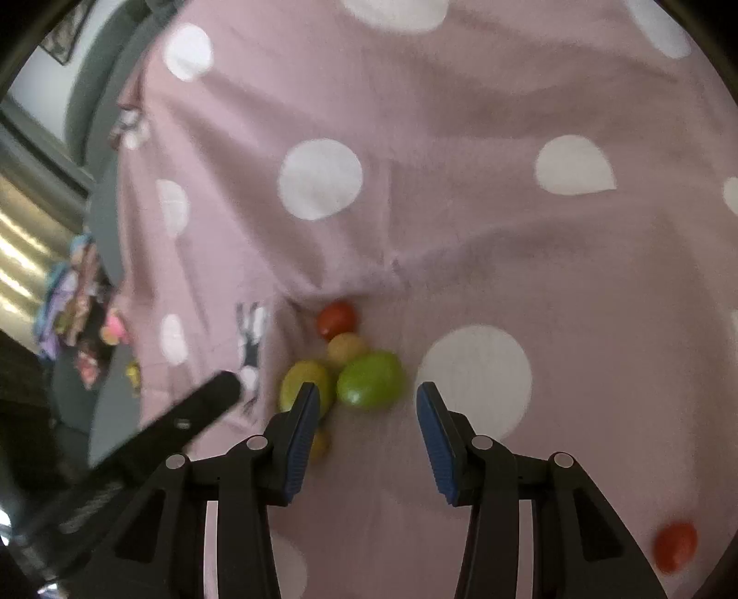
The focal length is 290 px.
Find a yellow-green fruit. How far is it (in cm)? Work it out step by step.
Location: (347, 346)
Edge pixels: (328, 358), (361, 338)
Size in the image = √((361 - 328)² + (358 - 338)²) = 39 px
Actual size ≈ 2.5 cm
Depth = focal length × actual size / size in the image = 290 × 2.5 / 39 = 18.6 cm
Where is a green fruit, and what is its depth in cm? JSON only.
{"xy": [372, 381], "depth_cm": 14.8}
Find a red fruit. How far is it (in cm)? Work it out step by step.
Location: (336, 319)
Edge pixels: (317, 327), (355, 312)
Size in the image = √((355 - 317)² + (327 - 312)²) = 41 px
Actual size ≈ 2.8 cm
Depth = focal length × actual size / size in the image = 290 × 2.8 / 41 = 19.8 cm
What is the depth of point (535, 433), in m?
0.116
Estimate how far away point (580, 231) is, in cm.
12.3
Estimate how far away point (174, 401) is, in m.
0.291
